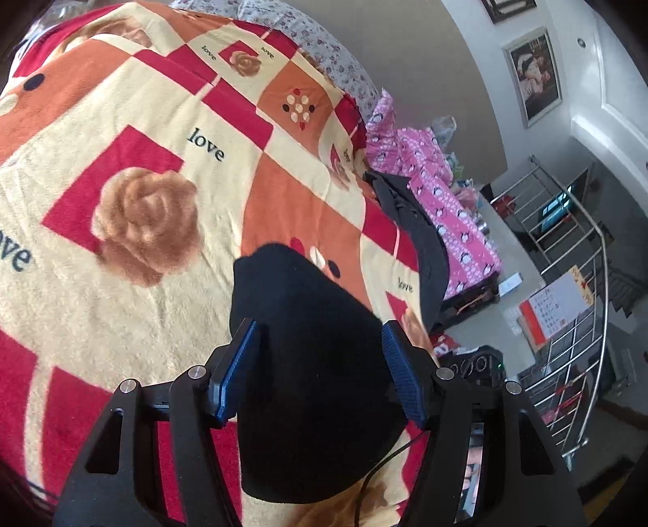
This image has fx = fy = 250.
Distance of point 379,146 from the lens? 1096 mm.
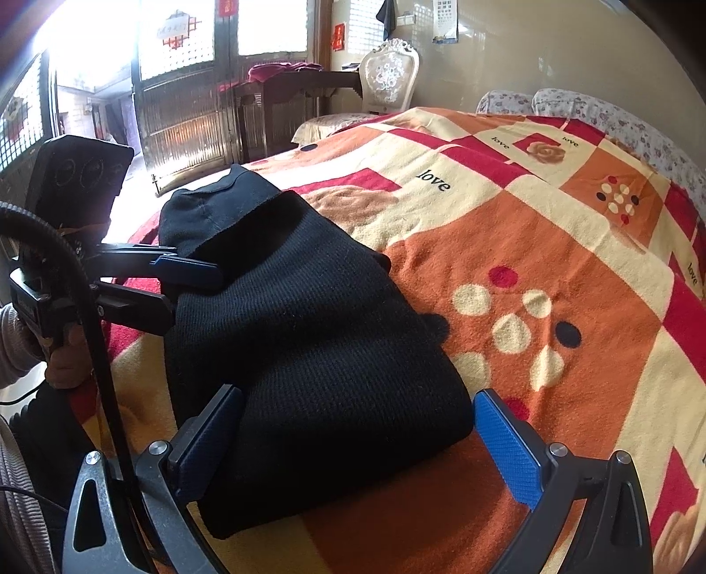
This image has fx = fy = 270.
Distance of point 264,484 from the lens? 81 mm.
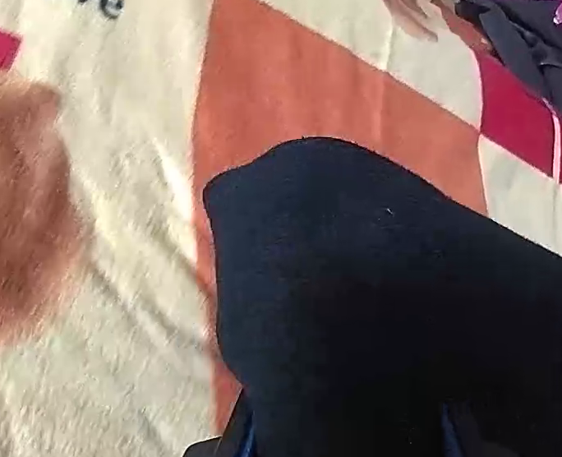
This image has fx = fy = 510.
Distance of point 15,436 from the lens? 115 mm.
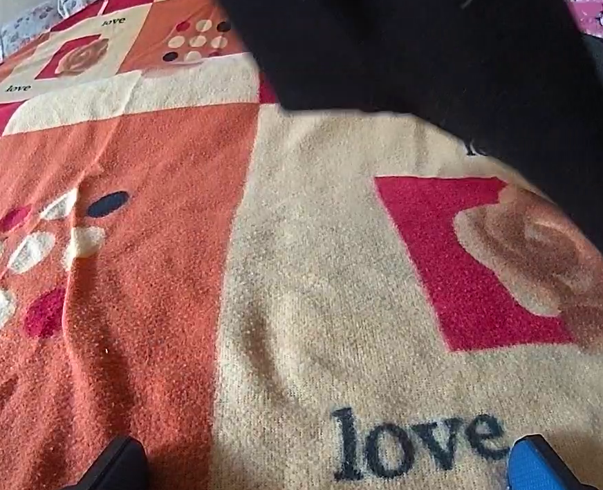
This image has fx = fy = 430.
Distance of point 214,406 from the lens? 120 mm.
